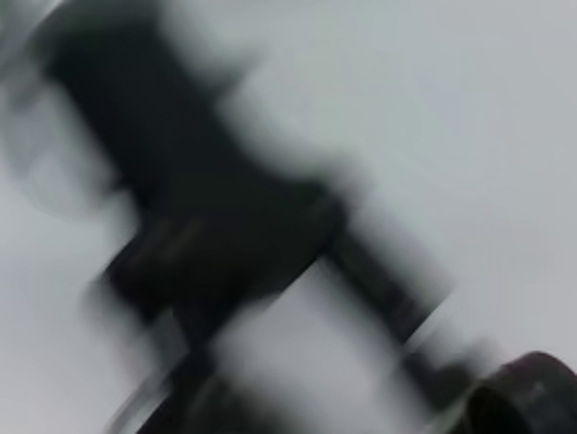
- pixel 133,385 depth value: 21.7 inches
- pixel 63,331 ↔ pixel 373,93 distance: 8.1 inches
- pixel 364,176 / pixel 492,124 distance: 2.9 inches
